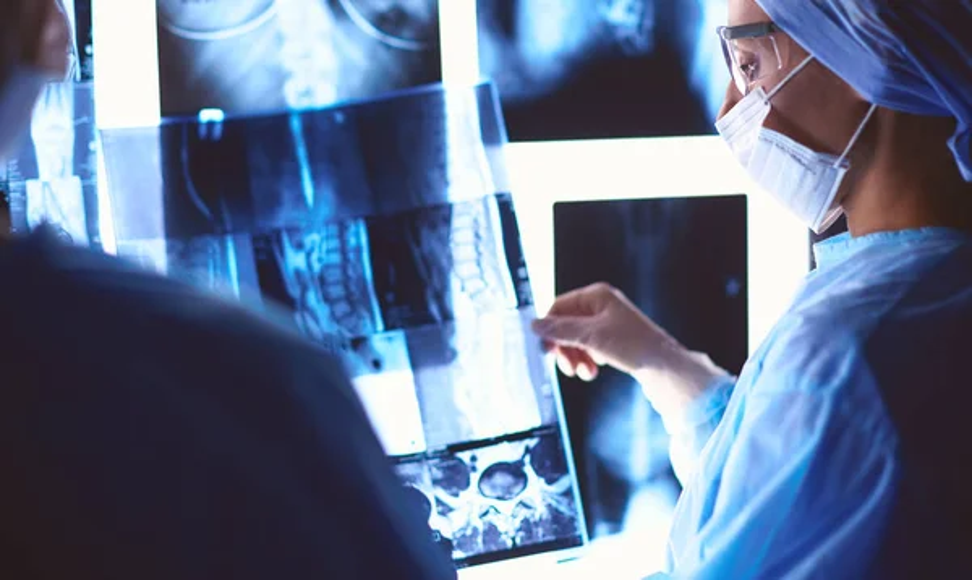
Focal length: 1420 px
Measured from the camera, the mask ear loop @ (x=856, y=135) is 1074 millimeters away.
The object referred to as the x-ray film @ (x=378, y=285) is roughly 473 millimeters long.
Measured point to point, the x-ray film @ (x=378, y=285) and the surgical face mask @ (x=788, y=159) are 349 millimeters apart.
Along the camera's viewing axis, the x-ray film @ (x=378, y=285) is 1185 millimeters out.
